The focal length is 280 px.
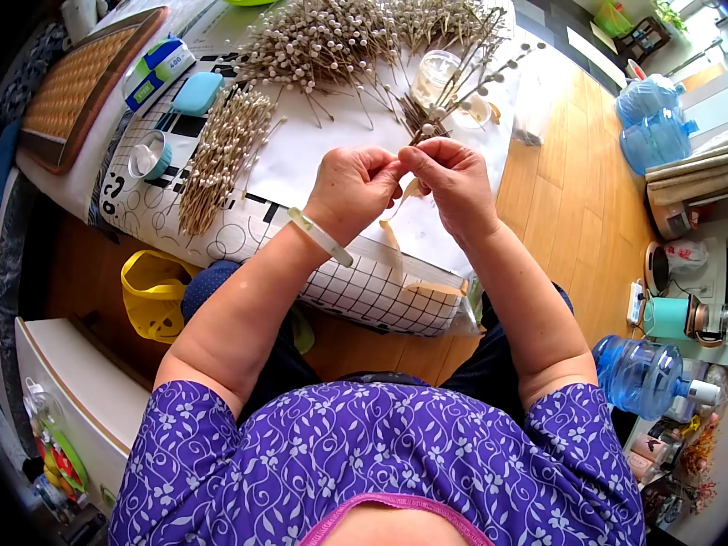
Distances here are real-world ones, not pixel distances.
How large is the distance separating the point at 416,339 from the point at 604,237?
878 mm

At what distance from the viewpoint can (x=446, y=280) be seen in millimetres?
361

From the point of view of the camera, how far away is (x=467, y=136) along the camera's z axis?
366 millimetres

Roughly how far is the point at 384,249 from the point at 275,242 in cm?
15.3

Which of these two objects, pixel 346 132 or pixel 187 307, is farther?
pixel 346 132

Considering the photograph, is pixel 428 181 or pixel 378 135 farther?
pixel 378 135

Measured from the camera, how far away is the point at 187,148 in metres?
0.34

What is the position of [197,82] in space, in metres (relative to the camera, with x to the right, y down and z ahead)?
(-0.289, -0.316, 0.325)

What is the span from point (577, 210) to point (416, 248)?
871mm

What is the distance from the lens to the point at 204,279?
0.29 meters

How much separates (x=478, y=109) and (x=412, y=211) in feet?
0.72

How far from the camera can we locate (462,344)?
2.491ft

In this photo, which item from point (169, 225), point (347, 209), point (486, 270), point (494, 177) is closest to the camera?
point (347, 209)

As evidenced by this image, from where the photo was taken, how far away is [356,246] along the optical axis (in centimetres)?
34.9

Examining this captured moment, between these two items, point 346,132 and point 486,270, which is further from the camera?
point 346,132

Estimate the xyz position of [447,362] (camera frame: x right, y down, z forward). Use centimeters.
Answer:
(24.1, 26.2, 75.8)

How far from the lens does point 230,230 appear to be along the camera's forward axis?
0.34 metres

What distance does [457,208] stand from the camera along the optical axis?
0.24 meters

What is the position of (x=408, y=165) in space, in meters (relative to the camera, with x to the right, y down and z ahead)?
(0.041, -0.100, 0.244)

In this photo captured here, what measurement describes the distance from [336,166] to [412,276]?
183 millimetres

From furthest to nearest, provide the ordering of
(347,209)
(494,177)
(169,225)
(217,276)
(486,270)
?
(494,177), (169,225), (217,276), (486,270), (347,209)

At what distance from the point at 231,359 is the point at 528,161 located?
3.301 feet

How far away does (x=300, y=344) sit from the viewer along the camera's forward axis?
2.411 ft
